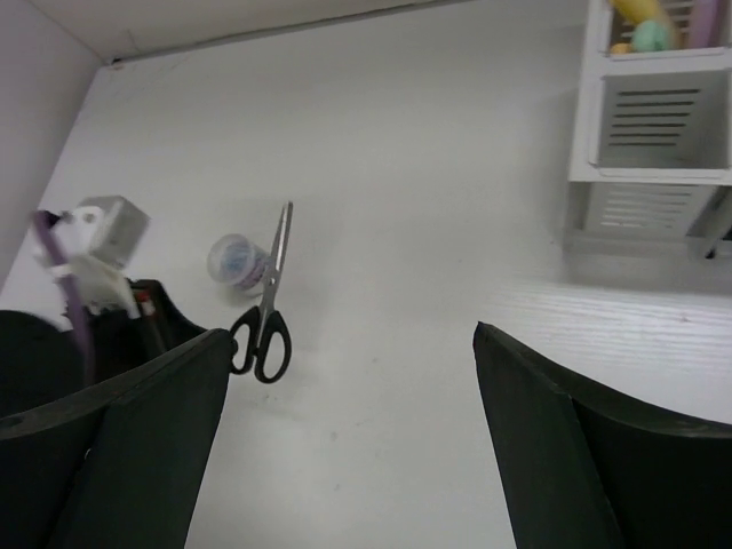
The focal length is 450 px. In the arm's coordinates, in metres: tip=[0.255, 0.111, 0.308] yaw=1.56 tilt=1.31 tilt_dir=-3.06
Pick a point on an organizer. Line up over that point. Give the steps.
Organizer: at (652, 143)
Going straight down, the gripper lands at: (483, 423)
Offset right in the picture ≈ 0.170 m
Offset up in the picture ≈ 0.205 m
Picture right, in the arm's axes = (cos(yaw), sin(yaw)) = (cos(1.56), sin(1.56)) = (0.011, 1.000)
Picture up, in the arm's axes = (-sin(yaw), cos(yaw)) = (-1.000, 0.011)
Move = offset right × picture right + offset up × picture up = 0.170 × (0.011, 1.000) + 0.205 × (-1.000, 0.011) = (-0.203, 0.172) m
New position = tip + move = (0.255, 0.111) + (-0.203, 0.172) = (0.052, 0.283) m
Distance to move = √((-0.203)² + 0.172²) = 0.266 m
Lined up to begin with (within 0.02 m)? 0.266 ≥ 0.02, so no
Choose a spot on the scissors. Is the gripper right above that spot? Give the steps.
Scissors: at (263, 319)
Going straight down, the gripper lands at: (483, 423)
Offset right in the picture ≈ -0.159 m
Offset up in the picture ≈ 0.083 m
Picture right, in the arm's axes = (cos(yaw), sin(yaw)) = (cos(1.56), sin(1.56)) = (0.011, 1.000)
Picture up, in the arm's axes = (-sin(yaw), cos(yaw)) = (-1.000, 0.011)
Move = offset right × picture right + offset up × picture up = -0.159 × (0.011, 1.000) + 0.083 × (-1.000, 0.011) = (-0.085, -0.158) m
New position = tip + move = (0.255, 0.111) + (-0.085, -0.158) = (0.170, -0.047) m
Distance to move = √((-0.085)² + (-0.158)²) = 0.179 m
Lined up (within 0.02 m)? 0.179 ≥ 0.02, so no
